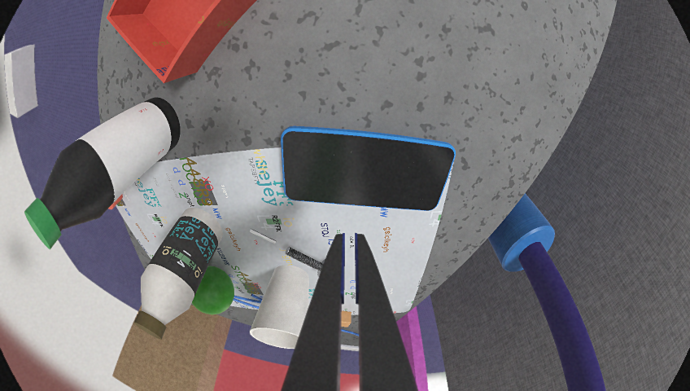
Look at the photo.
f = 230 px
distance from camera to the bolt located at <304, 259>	248mm
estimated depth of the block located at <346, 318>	338mm
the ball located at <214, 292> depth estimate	247mm
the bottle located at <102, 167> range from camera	92mm
